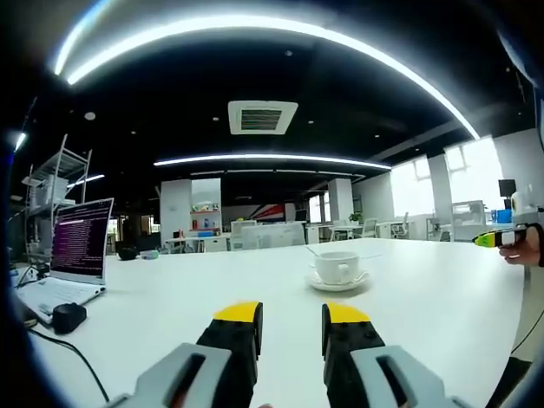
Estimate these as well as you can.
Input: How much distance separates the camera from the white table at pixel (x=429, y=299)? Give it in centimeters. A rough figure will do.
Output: 19 centimeters.
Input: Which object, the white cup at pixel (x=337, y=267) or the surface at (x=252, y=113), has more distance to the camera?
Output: The surface at (x=252, y=113).
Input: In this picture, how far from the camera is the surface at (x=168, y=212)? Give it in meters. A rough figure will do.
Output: 4.95 meters.
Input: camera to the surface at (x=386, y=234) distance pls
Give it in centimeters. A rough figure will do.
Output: 374 centimeters.
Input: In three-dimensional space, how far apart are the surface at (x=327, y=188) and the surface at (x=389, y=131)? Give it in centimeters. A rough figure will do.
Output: 320 centimeters.
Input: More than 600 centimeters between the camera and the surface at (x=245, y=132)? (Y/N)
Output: N.
